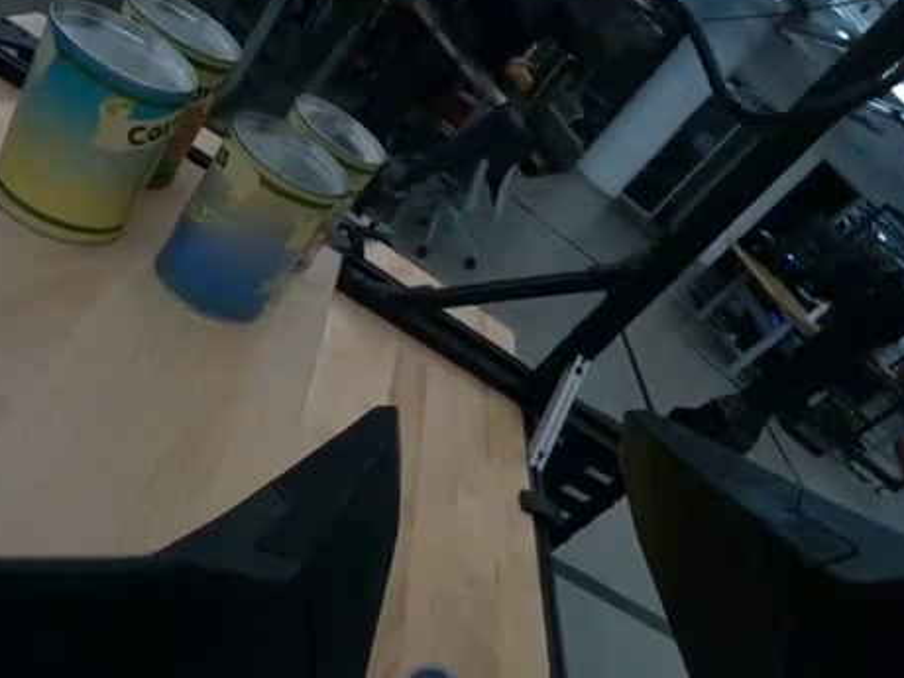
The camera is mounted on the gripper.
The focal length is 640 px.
**What is the length of the pea can near (x=272, y=189) at its widest or tallest, whichever is longer? No need to be exact. Don't use digits.**
One hundred nine millimetres

**is the pea can near (x=272, y=189) thinner than 80 millimetres across**
Yes

